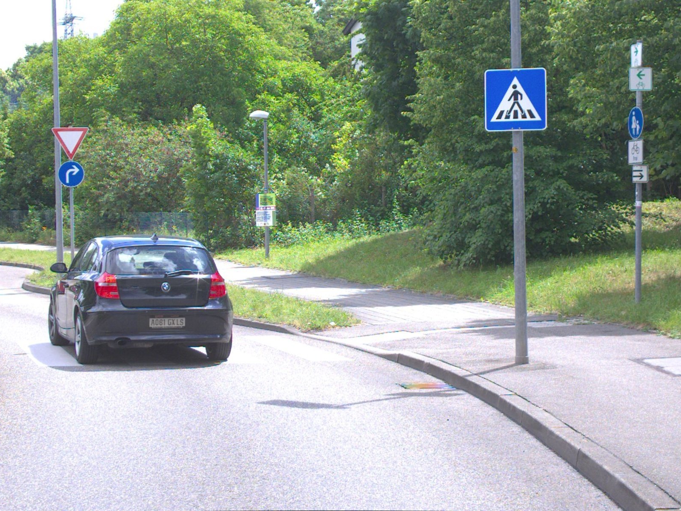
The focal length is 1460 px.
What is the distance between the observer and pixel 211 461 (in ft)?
31.3

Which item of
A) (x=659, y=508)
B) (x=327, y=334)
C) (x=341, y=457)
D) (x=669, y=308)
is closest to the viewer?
(x=659, y=508)

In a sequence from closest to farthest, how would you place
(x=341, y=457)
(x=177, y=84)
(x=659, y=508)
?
(x=659, y=508)
(x=341, y=457)
(x=177, y=84)

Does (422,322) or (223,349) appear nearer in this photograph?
(223,349)

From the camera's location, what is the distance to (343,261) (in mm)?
34237

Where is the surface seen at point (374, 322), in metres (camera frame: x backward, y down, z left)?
(-20.89, 0.95, -0.49)

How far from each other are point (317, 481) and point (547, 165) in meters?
18.2

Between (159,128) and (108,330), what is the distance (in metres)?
44.7

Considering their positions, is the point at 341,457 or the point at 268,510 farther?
the point at 341,457

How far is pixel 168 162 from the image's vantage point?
5124 centimetres

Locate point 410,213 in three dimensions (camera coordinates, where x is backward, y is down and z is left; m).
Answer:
(-43.80, -1.26, -2.12)

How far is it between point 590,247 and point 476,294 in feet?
9.35

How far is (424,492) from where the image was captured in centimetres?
851

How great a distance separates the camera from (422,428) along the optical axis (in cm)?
1113

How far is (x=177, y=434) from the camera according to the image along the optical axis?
421 inches

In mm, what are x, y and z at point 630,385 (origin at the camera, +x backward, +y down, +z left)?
(-12578, 1112, -2493)

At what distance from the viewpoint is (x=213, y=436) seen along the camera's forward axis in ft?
35.0

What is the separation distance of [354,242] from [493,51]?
10.7 m

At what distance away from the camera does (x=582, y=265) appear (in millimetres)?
24870

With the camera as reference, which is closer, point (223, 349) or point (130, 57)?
point (223, 349)

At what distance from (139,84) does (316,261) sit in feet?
92.7

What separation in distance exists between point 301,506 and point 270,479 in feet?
2.91

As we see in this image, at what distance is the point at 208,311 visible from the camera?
15.4 metres
